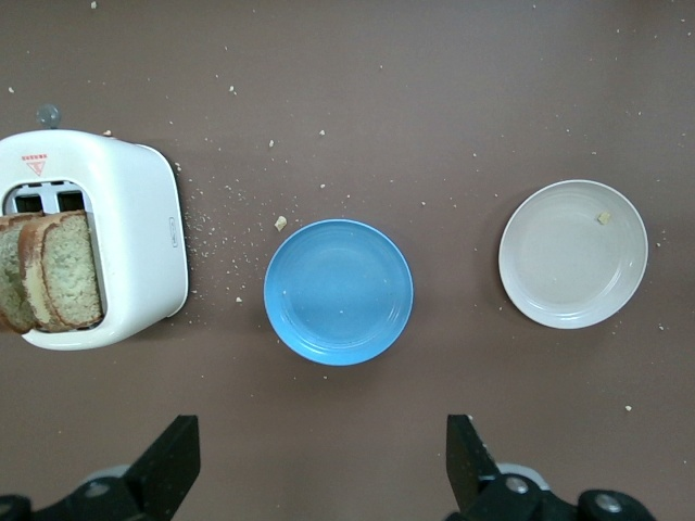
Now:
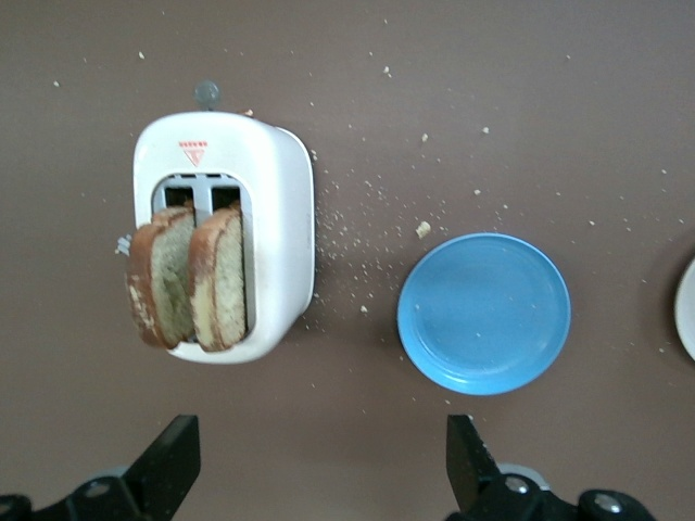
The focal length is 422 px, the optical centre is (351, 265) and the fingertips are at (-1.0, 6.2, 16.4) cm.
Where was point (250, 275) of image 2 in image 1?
[98, 265]
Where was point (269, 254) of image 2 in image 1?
[113, 245]
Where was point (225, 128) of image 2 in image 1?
[63, 142]
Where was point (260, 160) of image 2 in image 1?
[97, 166]
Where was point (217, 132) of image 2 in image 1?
[56, 146]
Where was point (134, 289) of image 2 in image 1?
out of view
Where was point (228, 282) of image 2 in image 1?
[71, 271]
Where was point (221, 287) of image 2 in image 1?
[60, 273]
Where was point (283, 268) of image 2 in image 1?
[130, 257]
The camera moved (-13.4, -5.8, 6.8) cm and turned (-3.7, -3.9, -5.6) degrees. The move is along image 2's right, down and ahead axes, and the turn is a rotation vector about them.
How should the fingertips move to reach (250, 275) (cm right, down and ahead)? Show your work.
In image 1: (98, 265)
Lens distortion: small
With the camera's turn undone = (98, 265) rotated by (3.7, 3.9, 5.6) degrees = (137, 216)
Parallax in x = 137 - 250 = -113 px
Pixels from centre = 137 - 351 = -214 px
Depth = (focal length * move right - pixels from centre * move ahead) / parallax = (422 * (-13.4) - (-214) * 6.8) / (-113) = (-5654.8 - (-1455.2)) / (-113) = -4199.6 / (-113) = 37.2 cm
Right of the camera = (x - centre x) * depth / focal length = (250 - 351) * 37.2 / 422 = -8.9 cm
Down from the camera = (y - centre y) * depth / focal length = (275 - 265) * 37.2 / 422 = 0.9 cm
Offset = (right, down, depth) - fingertips = (-8.9, 0.9, 37.2) - (-1.0, 6.2, 16.4) = (-7.9, -5.3, 20.8) cm
Would closing now pinch that exact spot? no
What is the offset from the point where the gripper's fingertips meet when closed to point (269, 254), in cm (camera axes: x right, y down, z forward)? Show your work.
In image 1: (113, 245)
Lens distortion: small
With the camera's turn undone = (113, 245) rotated by (3.7, 3.9, 5.6) degrees = (152, 198)
Parallax in x = 152 - 269 = -117 px
Pixels from centre = 152 - 351 = -199 px
Depth = (focal length * move right - pixels from centre * move ahead) / parallax = (422 * (-13.4) - (-199) * 6.8) / (-117) = (-5654.8 - (-1353.2)) / (-117) = -4301.6 / (-117) = 36.8 cm
Right of the camera = (x - centre x) * depth / focal length = (269 - 351) * 36.8 / 422 = -7.2 cm
Down from the camera = (y - centre y) * depth / focal length = (254 - 265) * 36.8 / 422 = -1.0 cm
Offset = (right, down, depth) - fingertips = (-7.2, -1.0, 36.8) - (-1.0, 6.2, 16.4) = (-6.2, -7.2, 20.4) cm
Would closing now pinch that exact spot? no
